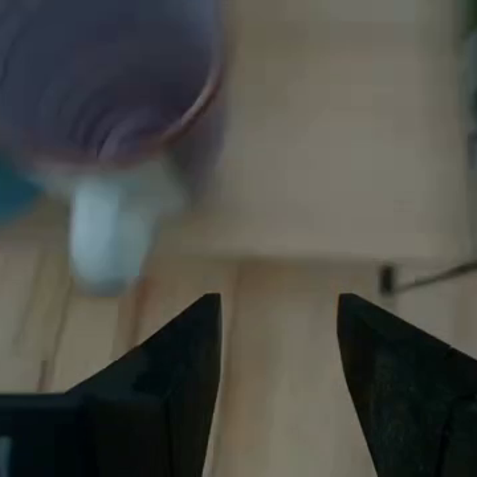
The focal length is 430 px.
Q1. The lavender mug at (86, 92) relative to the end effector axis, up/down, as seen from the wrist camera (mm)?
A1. up: 54

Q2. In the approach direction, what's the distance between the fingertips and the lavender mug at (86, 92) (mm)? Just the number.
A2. 89

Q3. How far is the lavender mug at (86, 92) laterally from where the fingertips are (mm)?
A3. left: 77

